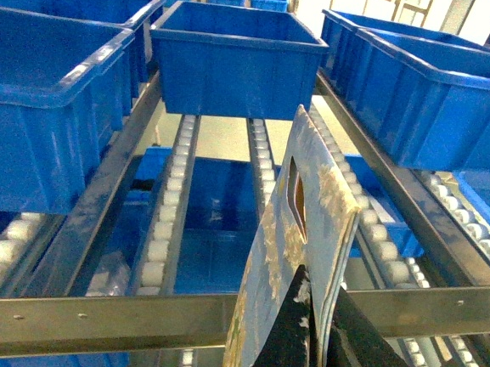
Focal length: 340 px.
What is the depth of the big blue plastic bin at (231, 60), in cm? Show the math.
Actual size ≈ 34.0 cm
Opposite edges: (157, 56), (317, 65)
Size in pixels = √((317 - 157)² + (65 - 56)²) = 160 px
Distance from the camera = focal length × actual size / size in pixels = 340 × 34.0 / 160 = 72.2 cm
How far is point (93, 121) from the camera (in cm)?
47.3
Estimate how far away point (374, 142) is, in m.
0.696
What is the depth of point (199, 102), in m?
0.763
